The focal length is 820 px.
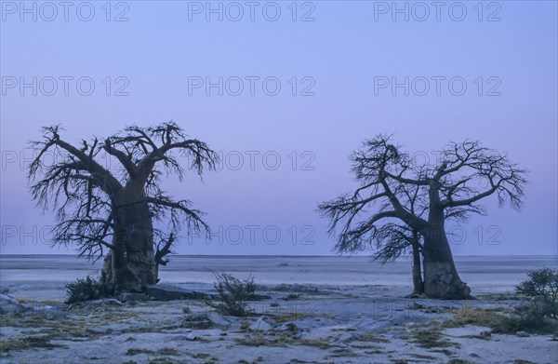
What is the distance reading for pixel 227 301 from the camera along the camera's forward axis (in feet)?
69.2

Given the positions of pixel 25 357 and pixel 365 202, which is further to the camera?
pixel 365 202

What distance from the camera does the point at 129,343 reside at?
15.8m

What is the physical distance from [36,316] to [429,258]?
1431 cm

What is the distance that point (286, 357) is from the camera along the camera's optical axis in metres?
14.6

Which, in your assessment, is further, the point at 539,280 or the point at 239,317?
the point at 539,280

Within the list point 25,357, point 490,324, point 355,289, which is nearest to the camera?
point 25,357

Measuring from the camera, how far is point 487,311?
21828 millimetres

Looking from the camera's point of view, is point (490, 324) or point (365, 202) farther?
point (365, 202)

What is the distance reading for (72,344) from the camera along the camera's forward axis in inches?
608

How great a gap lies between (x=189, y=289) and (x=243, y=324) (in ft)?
37.6

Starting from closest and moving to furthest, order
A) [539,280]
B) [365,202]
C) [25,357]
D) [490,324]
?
1. [25,357]
2. [490,324]
3. [539,280]
4. [365,202]

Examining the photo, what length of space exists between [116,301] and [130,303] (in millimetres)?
505

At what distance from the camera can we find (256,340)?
16297mm

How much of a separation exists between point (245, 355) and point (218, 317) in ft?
16.1

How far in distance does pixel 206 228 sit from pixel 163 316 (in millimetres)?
9722

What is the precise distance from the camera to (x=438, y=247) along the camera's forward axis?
1134 inches

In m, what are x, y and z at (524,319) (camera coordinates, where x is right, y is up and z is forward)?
(5.30, -2.98, 17.73)

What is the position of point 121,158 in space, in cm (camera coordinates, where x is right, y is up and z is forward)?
(-566, 83, 2942)

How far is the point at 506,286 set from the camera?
43.6 meters

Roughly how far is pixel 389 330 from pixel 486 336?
2.21 metres

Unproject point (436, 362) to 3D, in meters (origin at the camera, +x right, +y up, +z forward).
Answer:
(2.73, -3.12, 14.18)

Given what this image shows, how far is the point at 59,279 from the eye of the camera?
52312 mm
